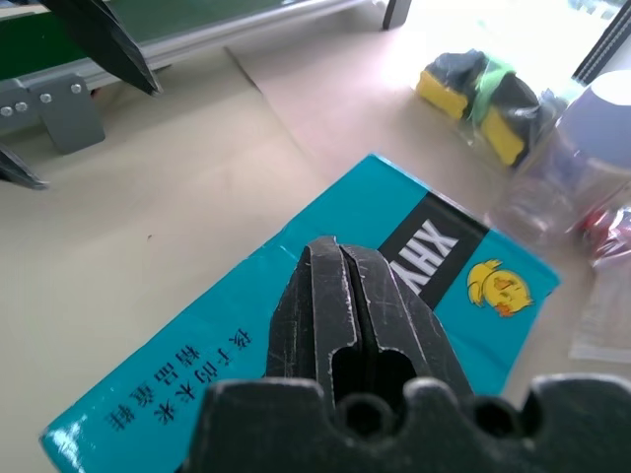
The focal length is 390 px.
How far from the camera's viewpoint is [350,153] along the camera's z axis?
362mm

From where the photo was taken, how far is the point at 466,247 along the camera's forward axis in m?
0.20

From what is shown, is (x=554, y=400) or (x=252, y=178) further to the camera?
(x=252, y=178)

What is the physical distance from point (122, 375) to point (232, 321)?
0.151 feet

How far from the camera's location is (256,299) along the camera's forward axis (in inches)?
6.91

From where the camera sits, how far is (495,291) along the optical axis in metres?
0.19

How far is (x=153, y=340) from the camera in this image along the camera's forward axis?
0.16 metres

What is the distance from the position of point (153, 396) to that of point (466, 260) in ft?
0.51

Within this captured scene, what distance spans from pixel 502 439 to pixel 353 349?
24 mm

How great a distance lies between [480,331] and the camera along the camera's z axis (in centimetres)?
17.9

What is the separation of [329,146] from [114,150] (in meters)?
0.19

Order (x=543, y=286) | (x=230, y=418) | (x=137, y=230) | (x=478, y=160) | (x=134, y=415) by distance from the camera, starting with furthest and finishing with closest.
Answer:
(x=478, y=160)
(x=137, y=230)
(x=543, y=286)
(x=134, y=415)
(x=230, y=418)

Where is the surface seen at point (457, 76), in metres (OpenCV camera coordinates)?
(0.157, -0.172, 0.417)

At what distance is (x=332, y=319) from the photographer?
0.216ft

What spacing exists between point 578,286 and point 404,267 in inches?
6.80

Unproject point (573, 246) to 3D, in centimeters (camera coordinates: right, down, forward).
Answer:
(20.6, 0.8, 30.5)

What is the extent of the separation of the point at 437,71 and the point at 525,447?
442 mm

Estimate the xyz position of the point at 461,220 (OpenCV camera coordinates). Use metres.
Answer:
(0.082, -0.009, 0.213)

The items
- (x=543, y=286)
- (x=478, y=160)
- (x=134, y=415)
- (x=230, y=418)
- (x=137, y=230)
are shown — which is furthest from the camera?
(x=478, y=160)

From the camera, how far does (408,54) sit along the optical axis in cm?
49.7

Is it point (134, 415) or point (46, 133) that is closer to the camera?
point (134, 415)

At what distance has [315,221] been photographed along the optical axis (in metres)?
0.20

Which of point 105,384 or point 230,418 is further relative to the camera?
point 105,384
